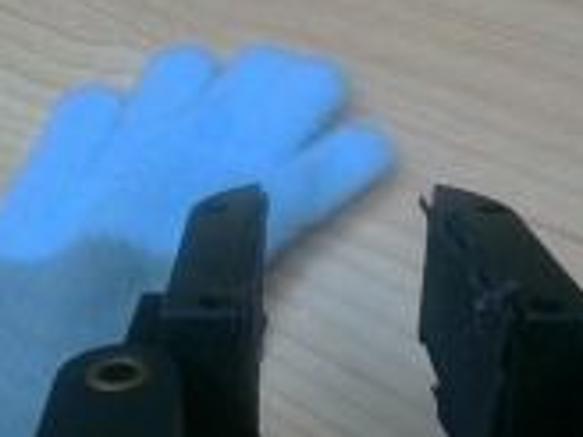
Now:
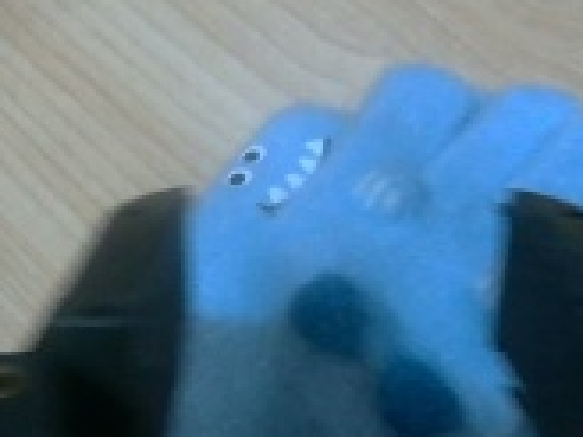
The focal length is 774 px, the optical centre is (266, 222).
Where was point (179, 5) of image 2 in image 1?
out of view
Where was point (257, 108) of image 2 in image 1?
[27, 102]
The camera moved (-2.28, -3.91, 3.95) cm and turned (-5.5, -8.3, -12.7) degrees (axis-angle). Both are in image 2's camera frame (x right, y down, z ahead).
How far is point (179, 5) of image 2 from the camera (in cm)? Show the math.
Same point in image 1: out of view, so can't triangulate
Depth ≈ 20.0 cm
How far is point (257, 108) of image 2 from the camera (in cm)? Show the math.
Same point in image 1: (27, 102)
Lens distortion: small
Corrected for the turn = (27, 102) rotated by (5.5, 8.3, 12.7) degrees = (180, -7)
Shift in y = -7 − 108 = -115 px
Pixels from centre = -7 − 222 = -229 px
Depth = (focal length × move down − pixels from centre × move ahead) ÷ shift = (774 × (-3.91) − (-229) × 3.95) ÷ (-115) = (-3026.34 − (-904.55)) ÷ (-115) = -2121.79 ÷ (-115) = 18.5 cm
